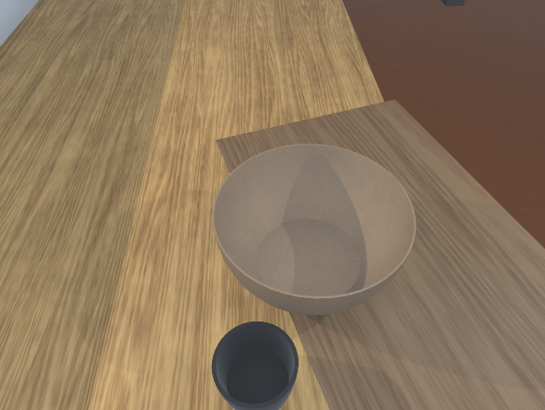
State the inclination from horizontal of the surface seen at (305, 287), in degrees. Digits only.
0
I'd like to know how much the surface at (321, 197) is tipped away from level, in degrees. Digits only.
55
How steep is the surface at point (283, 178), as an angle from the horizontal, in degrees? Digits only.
70
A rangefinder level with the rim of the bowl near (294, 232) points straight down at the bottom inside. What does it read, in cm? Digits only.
8.6
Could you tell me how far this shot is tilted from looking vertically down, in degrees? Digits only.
42
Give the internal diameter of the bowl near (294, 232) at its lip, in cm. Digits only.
19.3
